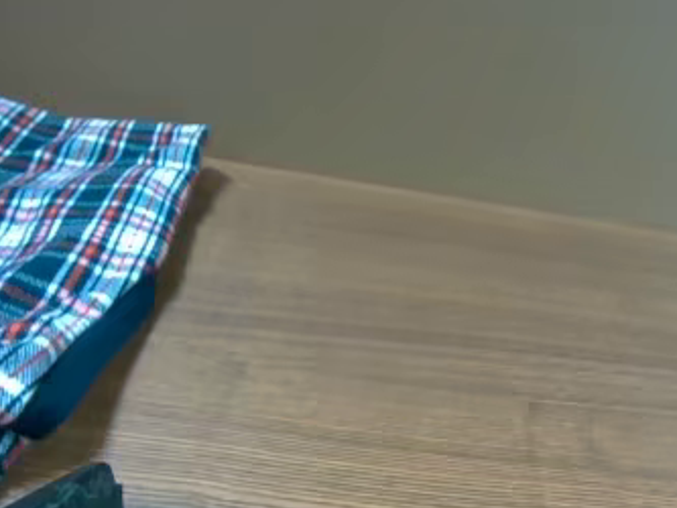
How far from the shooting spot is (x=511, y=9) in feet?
1.741

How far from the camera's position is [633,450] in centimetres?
34.5

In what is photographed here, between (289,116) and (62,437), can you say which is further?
(289,116)

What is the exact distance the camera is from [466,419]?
1.173ft

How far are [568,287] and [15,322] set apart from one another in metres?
0.362

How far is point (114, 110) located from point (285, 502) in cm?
44.1

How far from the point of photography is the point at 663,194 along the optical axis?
0.589 metres

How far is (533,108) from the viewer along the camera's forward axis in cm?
56.9

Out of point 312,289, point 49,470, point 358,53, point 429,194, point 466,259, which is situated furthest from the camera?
point 429,194

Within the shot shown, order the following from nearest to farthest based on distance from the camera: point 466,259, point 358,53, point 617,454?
point 617,454 → point 466,259 → point 358,53

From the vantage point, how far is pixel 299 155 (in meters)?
0.626

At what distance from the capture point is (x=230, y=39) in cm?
58.2

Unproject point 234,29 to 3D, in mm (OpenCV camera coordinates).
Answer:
(-84, -189, 577)

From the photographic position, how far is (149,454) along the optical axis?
1.064 feet

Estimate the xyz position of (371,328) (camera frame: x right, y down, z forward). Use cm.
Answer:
(2.2, 4.8, 42.5)

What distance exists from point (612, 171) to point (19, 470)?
0.510 meters

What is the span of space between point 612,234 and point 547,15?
0.676 feet

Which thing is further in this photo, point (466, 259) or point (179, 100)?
point (179, 100)

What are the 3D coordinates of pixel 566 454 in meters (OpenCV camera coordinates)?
(0.122, 0.108, 0.339)

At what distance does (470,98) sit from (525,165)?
3.24 inches

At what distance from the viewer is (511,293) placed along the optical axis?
18.80 inches

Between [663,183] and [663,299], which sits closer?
[663,299]

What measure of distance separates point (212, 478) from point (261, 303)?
0.142 metres
